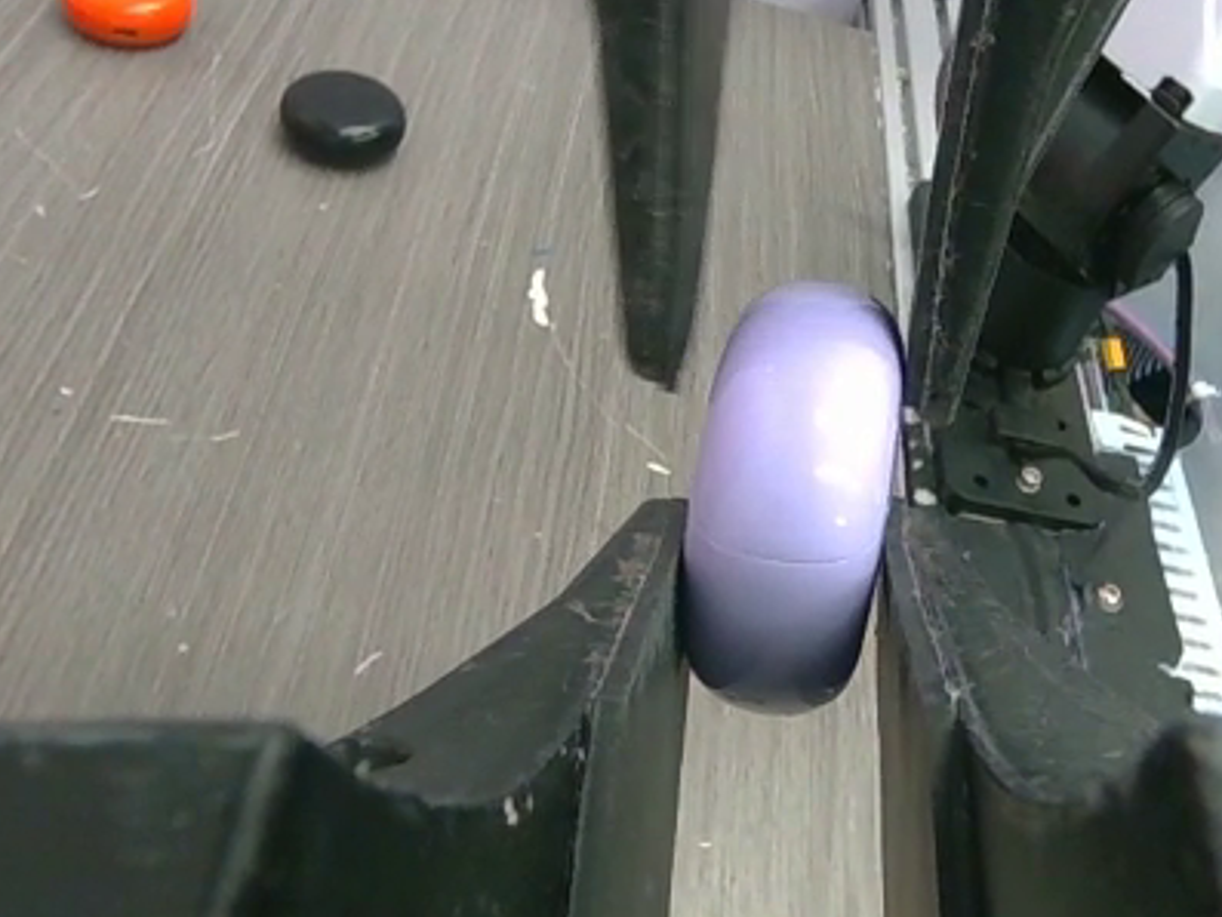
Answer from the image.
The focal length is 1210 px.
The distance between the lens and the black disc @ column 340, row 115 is 48.5 centimeters.
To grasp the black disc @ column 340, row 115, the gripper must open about 4.7 centimeters.
